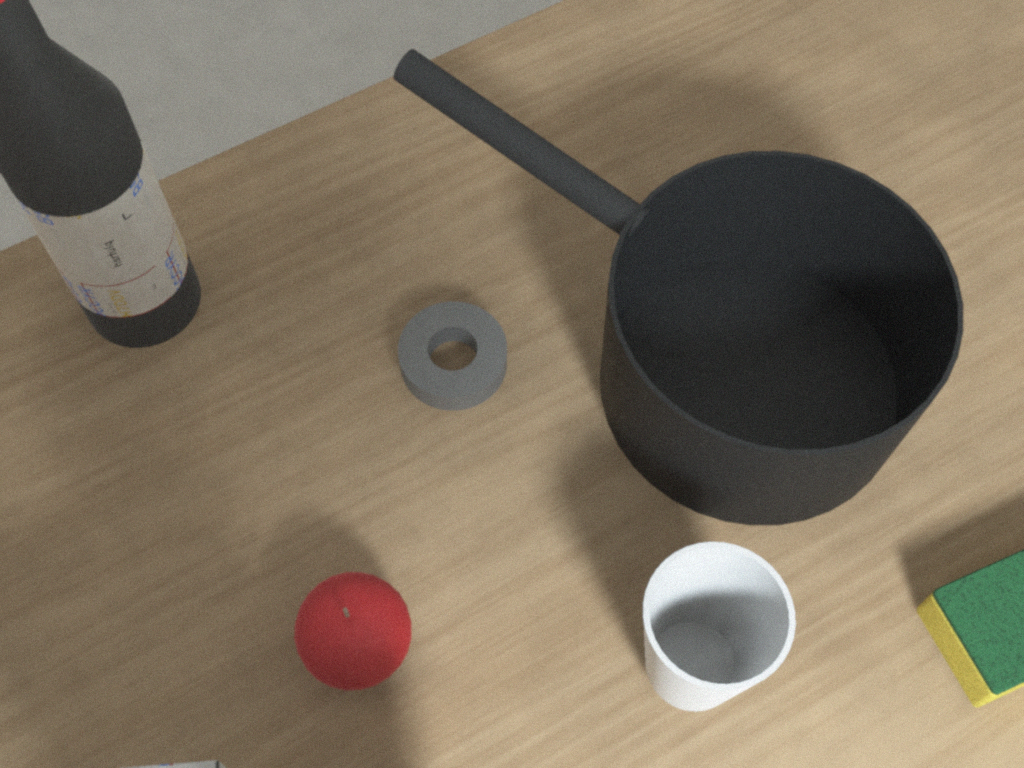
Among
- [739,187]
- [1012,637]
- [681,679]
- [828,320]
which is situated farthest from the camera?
[828,320]

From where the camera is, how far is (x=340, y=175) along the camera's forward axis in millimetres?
875

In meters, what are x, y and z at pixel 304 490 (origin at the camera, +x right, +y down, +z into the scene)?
(-0.129, 0.066, 0.766)

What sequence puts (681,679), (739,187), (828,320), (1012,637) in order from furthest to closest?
(828,320)
(739,187)
(1012,637)
(681,679)

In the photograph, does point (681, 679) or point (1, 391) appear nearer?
point (681, 679)

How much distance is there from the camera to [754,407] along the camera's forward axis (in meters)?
0.79

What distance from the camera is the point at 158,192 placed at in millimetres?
728

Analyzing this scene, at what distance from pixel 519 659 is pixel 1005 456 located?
0.33 meters

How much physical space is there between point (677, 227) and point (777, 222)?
69 millimetres

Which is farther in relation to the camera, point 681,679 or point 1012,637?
point 1012,637

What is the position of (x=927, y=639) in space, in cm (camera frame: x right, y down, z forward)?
(24.4, 15.0, 72.6)

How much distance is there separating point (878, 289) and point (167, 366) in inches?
18.18

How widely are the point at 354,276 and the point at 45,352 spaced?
207 millimetres

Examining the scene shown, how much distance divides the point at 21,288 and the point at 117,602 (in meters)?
0.24

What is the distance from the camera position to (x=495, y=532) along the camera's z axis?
2.476ft

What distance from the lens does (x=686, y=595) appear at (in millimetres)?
692

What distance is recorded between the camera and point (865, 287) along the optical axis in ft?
2.63

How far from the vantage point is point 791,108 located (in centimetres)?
90.4

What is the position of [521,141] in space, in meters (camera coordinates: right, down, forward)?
(0.006, -0.143, 0.729)

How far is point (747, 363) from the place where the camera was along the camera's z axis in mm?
804

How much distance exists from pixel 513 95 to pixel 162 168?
936mm

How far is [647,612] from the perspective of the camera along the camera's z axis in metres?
0.63
